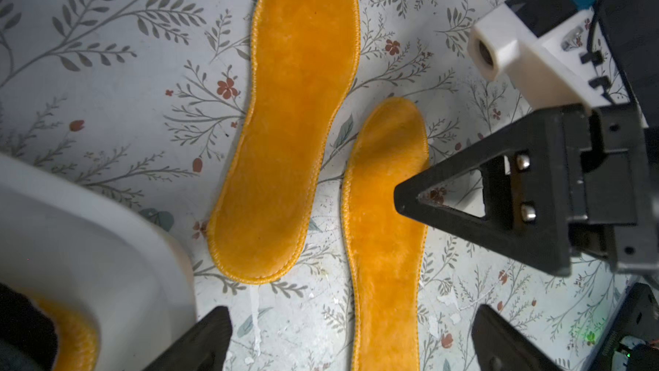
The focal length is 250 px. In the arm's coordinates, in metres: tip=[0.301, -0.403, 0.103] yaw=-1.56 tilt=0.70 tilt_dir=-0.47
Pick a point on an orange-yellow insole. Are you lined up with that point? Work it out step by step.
Orange-yellow insole: pixel (391, 149)
Spot straight below the gripper: (307, 271)
Error right in the picture: about 0.064 m
Error up in the picture: about 0.083 m
Picture right, in the arm's axes = (cos(yaw), sin(yaw)) = (cos(-1.56), sin(-1.56)) = (0.011, -1.000)
Picture up, in the arm's axes = (-sin(yaw), cos(yaw)) = (1.000, 0.011)
Move = error right * picture right + error up * picture up = 0.064 * (0.011, -1.000) + 0.083 * (1.000, 0.011) = (0.084, -0.063) m
Goal = tip + move = (0.301, -0.403) + (0.084, -0.063) = (0.385, -0.466) m
Distance to move = sqrt(0.084^2 + (-0.063)^2) = 0.105 m
Lined up (within 0.02 m)? 0.105 >= 0.02, so no
